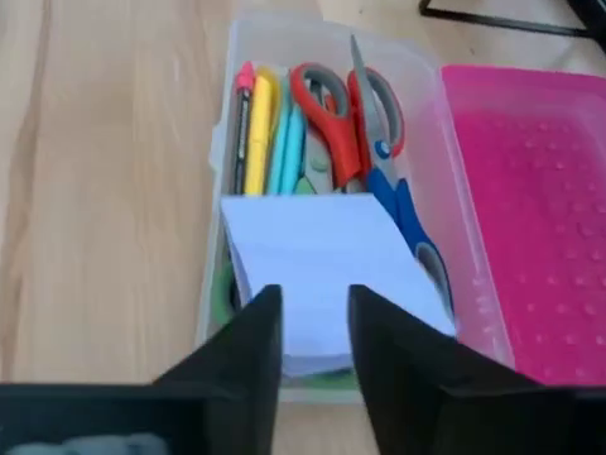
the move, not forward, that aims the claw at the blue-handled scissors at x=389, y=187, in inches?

Right: 1.9 inches and up: 0.0 inches.

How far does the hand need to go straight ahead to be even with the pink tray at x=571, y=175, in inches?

7.1 inches.

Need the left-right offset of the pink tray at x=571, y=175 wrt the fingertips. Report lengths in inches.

Right: 7.7 inches.

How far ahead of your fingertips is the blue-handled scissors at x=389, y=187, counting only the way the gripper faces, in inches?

4.4 inches.

